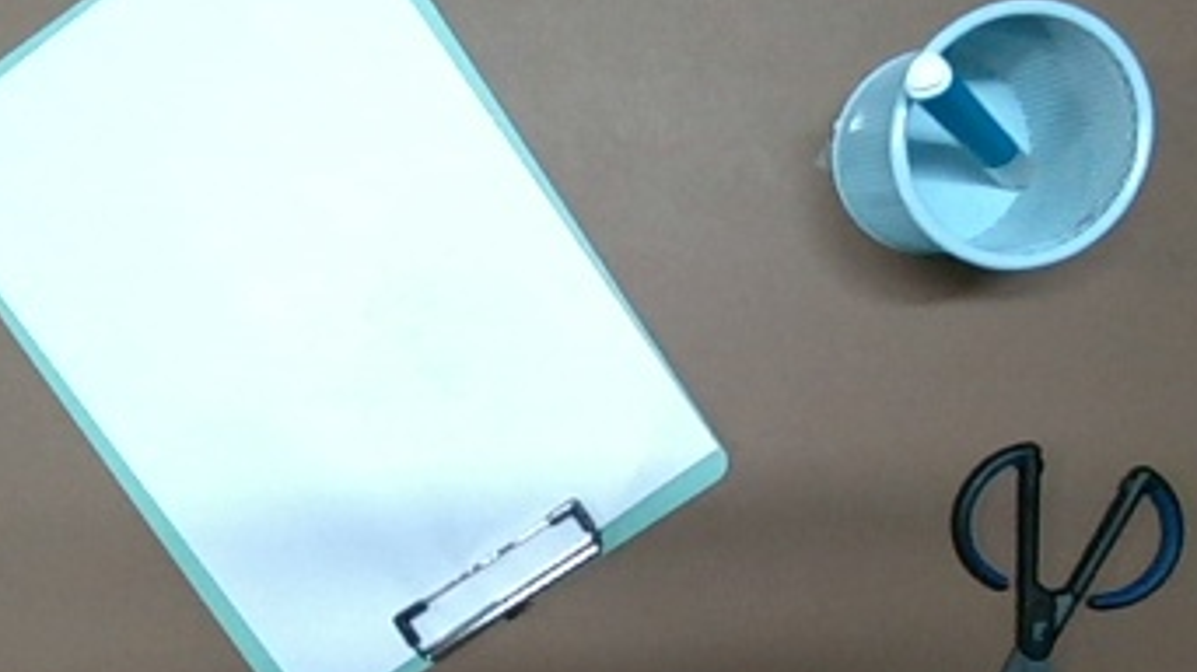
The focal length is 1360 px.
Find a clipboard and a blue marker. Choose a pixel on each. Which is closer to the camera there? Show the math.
Clipboard: pixel (250, 204), depth ≈ 56.1 cm
Blue marker: pixel (932, 82), depth ≈ 43.8 cm
Compare the depths: 43.8 < 56.1
Closer: blue marker
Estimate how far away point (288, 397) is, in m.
0.572
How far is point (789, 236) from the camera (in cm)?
56.0
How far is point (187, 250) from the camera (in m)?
0.564
